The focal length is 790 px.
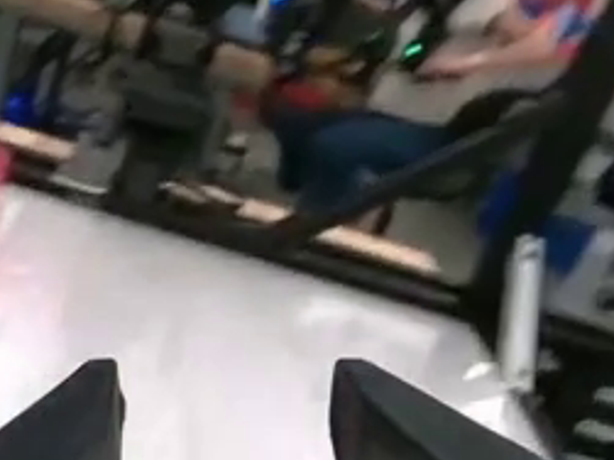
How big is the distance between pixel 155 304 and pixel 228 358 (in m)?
0.086

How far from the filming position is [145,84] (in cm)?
73.9

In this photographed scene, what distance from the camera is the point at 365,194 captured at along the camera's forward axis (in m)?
0.796

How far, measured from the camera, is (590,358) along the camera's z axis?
86.0 cm

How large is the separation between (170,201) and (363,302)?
0.227 meters

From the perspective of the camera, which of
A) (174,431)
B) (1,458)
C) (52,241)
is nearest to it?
(1,458)

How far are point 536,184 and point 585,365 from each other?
0.196m

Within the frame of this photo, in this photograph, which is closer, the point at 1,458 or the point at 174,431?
the point at 1,458

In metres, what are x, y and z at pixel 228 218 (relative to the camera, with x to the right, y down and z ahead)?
(-0.086, -0.011, 0.850)

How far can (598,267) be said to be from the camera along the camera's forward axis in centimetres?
415.0

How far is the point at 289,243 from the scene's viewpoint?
0.846m

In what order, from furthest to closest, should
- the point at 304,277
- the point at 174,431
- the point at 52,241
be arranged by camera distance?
the point at 304,277 → the point at 52,241 → the point at 174,431

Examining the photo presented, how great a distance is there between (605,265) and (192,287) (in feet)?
12.267

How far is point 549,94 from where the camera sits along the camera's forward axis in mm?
793

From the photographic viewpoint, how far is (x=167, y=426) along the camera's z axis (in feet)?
1.634

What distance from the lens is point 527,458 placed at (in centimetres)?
7.9

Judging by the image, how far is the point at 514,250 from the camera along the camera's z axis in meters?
0.816

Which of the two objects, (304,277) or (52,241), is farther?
(304,277)

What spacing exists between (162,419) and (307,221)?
0.364 meters

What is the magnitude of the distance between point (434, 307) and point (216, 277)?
0.241m

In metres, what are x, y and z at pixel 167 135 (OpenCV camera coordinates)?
(-0.138, -0.093, 0.776)

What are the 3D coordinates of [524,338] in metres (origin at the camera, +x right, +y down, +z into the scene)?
(0.193, 0.100, 0.770)
